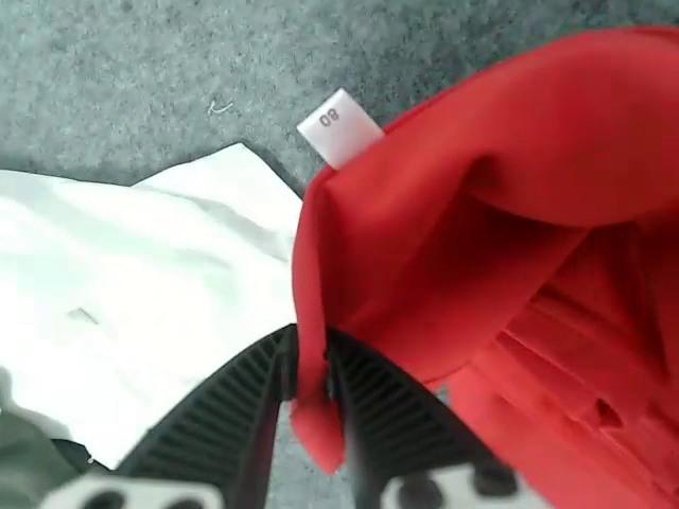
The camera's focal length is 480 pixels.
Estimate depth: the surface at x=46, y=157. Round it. 21 cm
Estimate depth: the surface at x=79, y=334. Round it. 20 cm
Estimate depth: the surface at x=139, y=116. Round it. 20 cm
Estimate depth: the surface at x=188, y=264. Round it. 18 cm
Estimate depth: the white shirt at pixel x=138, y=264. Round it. 18 cm
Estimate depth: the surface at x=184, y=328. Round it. 19 cm
